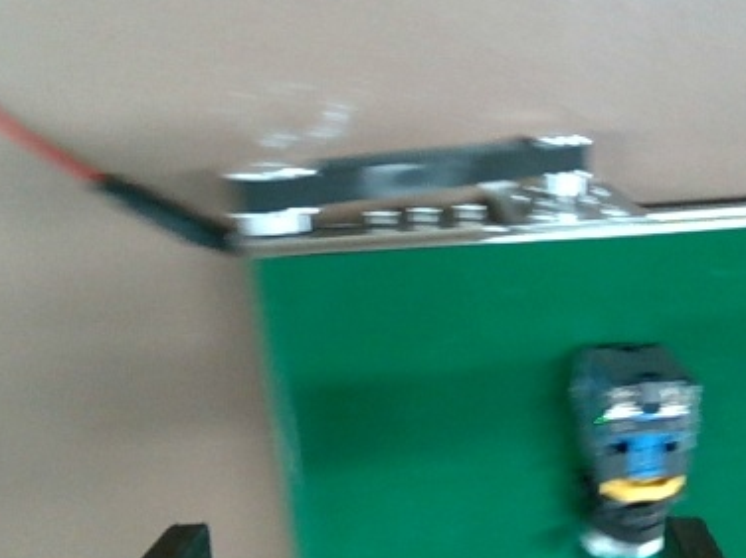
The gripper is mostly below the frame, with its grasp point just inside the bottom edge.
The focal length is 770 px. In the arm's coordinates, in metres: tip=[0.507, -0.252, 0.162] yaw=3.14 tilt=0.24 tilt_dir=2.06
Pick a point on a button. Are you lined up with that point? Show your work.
Button: at (638, 448)
Where the gripper would land: (425, 345)
Gap right in the picture ~ 0.068 m
Gap up in the picture ~ -0.034 m
Picture right, in the arm's axes = (cos(yaw), sin(yaw)) = (cos(3.14), sin(3.14)) = (-1.000, 0.002)
Picture up, in the arm's axes = (-sin(yaw), cos(yaw)) = (-0.002, -1.000)
Move = gap right * picture right + gap up * picture up = 0.068 * (-1.000, 0.002) + (-0.034) * (-0.002, -1.000) = (-0.068, 0.034) m
New position = tip + move = (0.507, -0.252) + (-0.068, 0.034) = (0.439, -0.218) m
Length of the move = sqrt((-0.068)**2 + 0.034**2) = 0.076 m
Lined up (within 0.02 m)? 0.076 >= 0.02, so no
